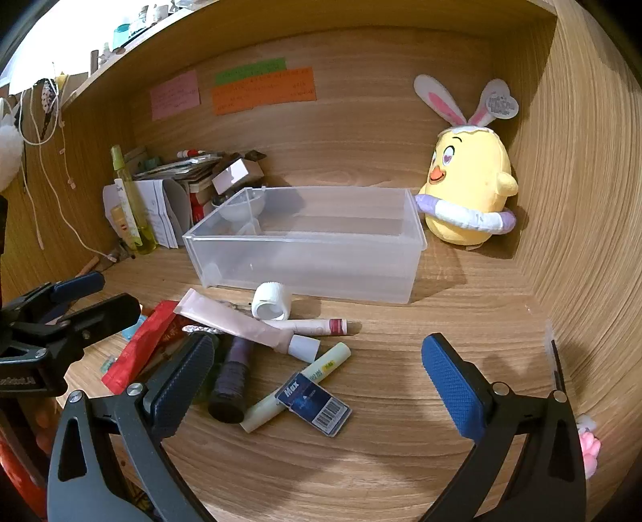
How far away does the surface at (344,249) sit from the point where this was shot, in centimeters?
22.4 centimeters
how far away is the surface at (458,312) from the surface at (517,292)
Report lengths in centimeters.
10.6 centimeters
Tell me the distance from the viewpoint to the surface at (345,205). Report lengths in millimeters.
361 millimeters
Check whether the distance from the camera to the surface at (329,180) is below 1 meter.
yes
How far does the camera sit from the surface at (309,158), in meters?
0.431 meters
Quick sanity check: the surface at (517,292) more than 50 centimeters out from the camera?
no
